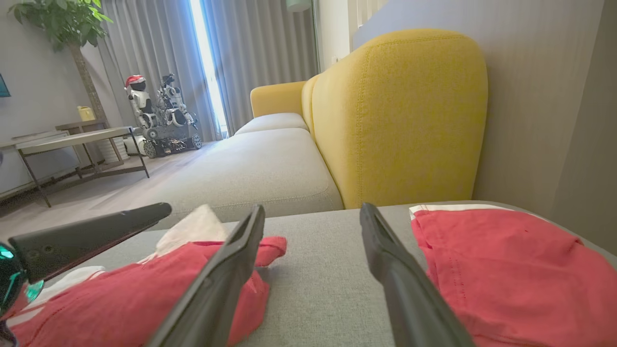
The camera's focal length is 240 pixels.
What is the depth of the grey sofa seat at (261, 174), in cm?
74.4
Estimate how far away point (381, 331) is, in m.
0.201
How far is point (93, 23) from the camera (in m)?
2.441
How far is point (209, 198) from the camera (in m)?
0.614
